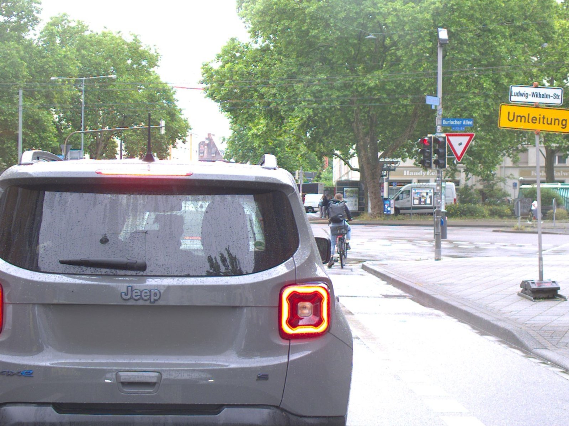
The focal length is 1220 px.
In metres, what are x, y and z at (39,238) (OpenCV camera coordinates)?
(-0.97, 0.10, 4.83)

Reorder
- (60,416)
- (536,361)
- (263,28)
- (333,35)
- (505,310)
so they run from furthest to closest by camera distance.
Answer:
1. (263,28)
2. (333,35)
3. (505,310)
4. (536,361)
5. (60,416)

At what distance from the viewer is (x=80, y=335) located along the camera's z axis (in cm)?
475

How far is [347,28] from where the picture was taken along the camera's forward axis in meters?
72.5

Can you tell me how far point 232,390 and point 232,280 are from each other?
0.44 m

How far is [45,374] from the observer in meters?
4.78

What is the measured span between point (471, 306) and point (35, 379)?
12.3m

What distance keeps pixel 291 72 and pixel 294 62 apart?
65cm

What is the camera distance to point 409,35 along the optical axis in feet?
260

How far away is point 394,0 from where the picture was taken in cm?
7100

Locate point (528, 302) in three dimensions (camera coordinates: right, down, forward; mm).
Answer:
(3337, 1227, 16741)

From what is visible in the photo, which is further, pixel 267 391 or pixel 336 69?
pixel 336 69

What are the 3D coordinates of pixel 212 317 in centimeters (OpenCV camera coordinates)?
(-28, 41, 480)

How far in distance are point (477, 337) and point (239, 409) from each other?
934 centimetres

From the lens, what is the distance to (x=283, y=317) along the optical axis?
4.67m

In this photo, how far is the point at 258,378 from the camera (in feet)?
15.8

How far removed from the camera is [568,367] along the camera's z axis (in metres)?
11.4

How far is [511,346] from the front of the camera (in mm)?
13258

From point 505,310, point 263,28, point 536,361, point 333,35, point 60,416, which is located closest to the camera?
point 60,416

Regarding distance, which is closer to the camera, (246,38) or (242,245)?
(242,245)

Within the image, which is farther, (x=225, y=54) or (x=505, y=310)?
(x=225, y=54)

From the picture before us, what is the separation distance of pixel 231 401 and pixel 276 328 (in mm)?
335

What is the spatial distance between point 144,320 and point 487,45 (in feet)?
230
